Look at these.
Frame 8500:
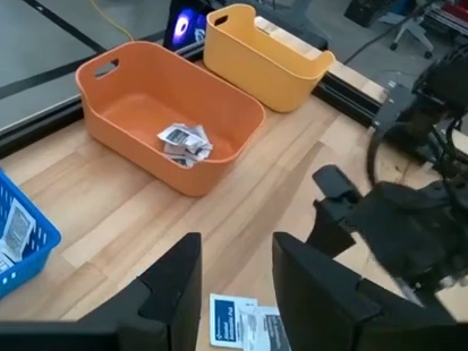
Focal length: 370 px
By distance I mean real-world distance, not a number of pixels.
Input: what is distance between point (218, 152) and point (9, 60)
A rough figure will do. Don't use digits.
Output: One hundred seventy-three centimetres.
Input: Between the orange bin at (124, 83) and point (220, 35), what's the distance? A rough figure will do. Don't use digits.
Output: Eighteen centimetres.
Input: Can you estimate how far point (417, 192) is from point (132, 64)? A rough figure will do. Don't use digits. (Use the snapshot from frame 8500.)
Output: Thirty-eight centimetres.
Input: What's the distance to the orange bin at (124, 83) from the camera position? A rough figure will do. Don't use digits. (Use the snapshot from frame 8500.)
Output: Forty-eight centimetres.
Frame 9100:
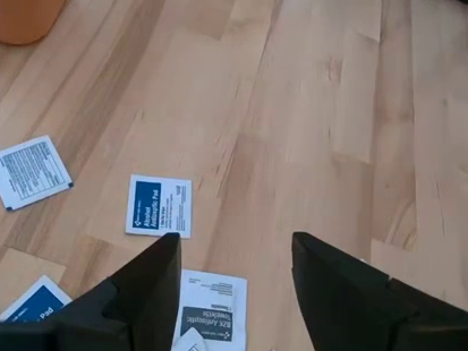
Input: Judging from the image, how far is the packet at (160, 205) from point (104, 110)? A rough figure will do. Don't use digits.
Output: Ten centimetres.
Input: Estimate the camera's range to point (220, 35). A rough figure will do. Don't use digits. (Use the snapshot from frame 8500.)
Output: Fifty-seven centimetres.
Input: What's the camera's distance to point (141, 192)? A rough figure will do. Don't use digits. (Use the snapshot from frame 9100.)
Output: Twenty-nine centimetres.
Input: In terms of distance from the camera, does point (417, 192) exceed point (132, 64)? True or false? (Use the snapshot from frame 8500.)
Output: False.
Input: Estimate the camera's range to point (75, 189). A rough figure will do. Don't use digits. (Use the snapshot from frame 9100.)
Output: Twenty-seven centimetres.
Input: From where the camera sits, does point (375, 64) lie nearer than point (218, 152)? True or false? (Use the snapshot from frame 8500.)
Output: False.
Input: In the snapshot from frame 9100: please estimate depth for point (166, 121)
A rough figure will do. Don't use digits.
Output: Thirty-two centimetres.
